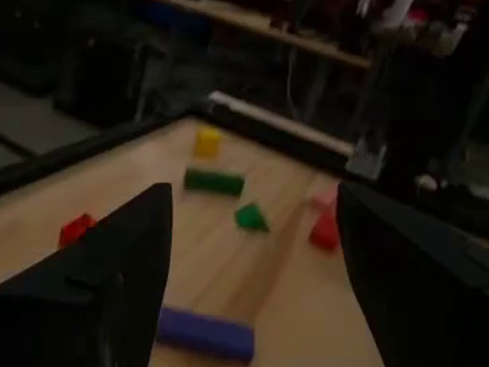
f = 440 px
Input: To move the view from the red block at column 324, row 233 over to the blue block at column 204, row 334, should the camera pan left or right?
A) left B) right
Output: A
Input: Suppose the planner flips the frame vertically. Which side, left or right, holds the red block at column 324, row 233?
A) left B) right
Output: B
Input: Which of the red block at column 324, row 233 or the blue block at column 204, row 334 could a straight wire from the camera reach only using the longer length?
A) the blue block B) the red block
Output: B
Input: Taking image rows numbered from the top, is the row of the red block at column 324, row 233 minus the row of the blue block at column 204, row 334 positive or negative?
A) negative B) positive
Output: A
